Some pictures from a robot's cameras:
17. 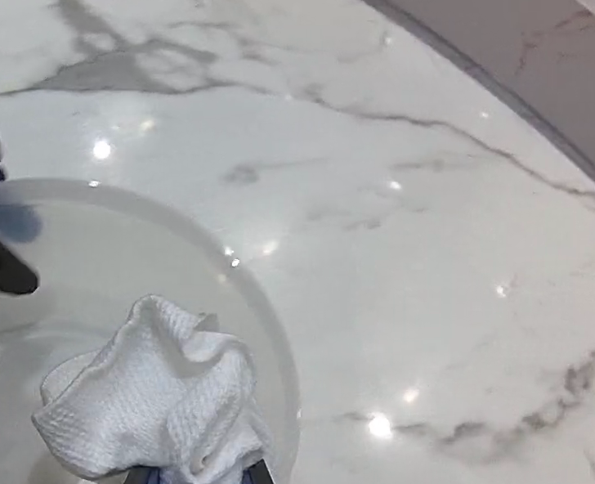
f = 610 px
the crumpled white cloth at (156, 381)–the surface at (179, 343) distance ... 10 mm
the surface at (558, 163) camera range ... 519 mm
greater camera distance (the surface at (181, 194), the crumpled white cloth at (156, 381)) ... The surface at (181, 194)
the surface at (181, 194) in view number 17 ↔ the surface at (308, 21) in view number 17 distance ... 264 mm
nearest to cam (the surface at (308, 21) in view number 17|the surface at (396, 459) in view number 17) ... The surface at (396, 459) in view number 17
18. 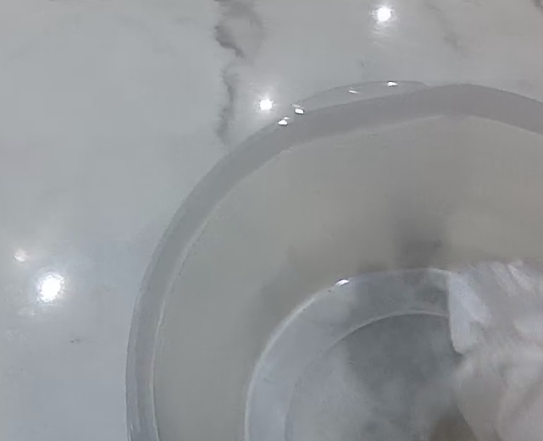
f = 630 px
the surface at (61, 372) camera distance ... 170 mm
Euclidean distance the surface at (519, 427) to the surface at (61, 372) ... 124 mm
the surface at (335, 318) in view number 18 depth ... 178 mm
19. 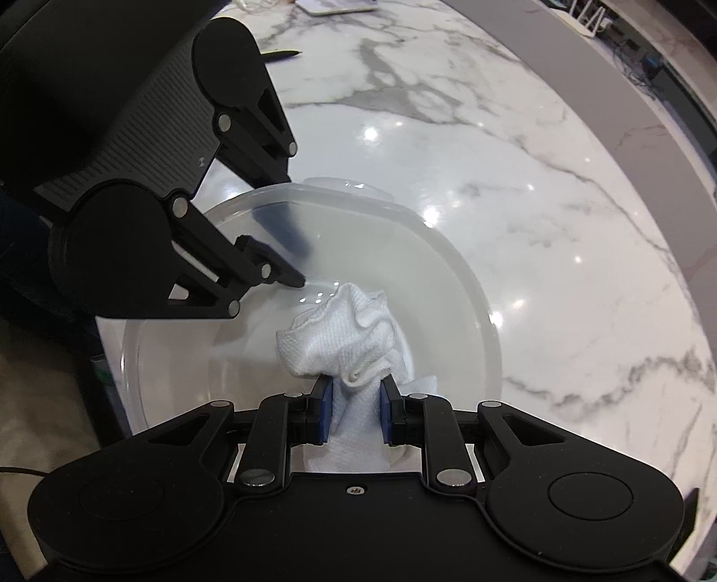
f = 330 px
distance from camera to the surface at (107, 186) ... 60 mm
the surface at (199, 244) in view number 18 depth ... 175 mm
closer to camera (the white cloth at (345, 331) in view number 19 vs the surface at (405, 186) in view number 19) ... The white cloth at (345, 331) in view number 19
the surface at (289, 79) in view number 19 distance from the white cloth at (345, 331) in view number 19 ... 276 mm
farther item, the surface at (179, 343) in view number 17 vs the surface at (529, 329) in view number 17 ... The surface at (529, 329) in view number 17
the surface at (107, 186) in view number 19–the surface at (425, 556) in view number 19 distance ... 99 mm
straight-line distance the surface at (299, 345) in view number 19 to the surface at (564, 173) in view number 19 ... 326 mm
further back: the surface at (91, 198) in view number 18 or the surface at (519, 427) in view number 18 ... The surface at (91, 198) in view number 18
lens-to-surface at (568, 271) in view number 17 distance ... 427 mm
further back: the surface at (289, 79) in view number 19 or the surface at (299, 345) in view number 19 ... The surface at (289, 79) in view number 19
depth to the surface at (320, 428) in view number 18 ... 160 mm
